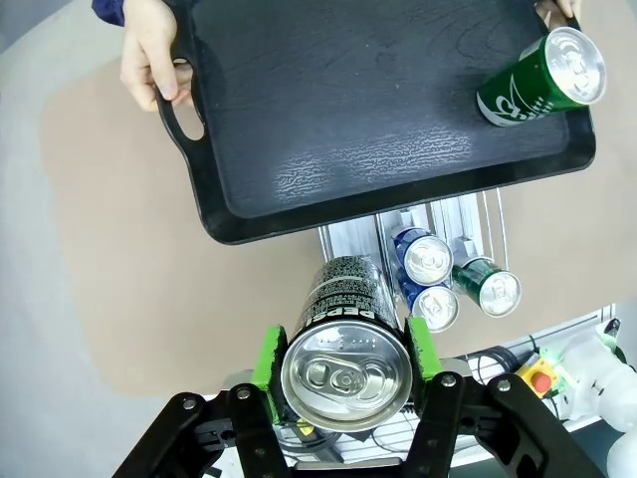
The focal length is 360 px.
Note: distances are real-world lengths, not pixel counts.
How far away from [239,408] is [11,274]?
73.62 inches

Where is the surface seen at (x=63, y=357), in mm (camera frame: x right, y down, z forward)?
(-1278, 568, 1429)

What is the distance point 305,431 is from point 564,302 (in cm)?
56.3

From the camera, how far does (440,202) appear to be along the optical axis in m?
0.482

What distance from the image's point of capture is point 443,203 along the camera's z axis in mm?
482

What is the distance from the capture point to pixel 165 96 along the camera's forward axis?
0.285 metres

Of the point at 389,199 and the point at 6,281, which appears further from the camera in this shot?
the point at 6,281

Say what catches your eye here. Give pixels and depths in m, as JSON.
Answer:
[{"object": "can", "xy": [343, 330], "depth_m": 0.130}]

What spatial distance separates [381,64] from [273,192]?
16.1 centimetres

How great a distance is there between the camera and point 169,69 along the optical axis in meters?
0.273

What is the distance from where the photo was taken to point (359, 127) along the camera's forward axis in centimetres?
32.1

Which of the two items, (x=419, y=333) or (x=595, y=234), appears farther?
(x=595, y=234)

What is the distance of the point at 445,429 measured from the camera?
82 mm

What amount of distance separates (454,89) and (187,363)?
55.6 cm

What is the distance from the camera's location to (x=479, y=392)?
9.8cm

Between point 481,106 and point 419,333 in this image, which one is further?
point 481,106

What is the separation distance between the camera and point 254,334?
1.776ft

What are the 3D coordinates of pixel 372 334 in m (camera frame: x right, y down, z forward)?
(0.020, 0.033, 0.129)
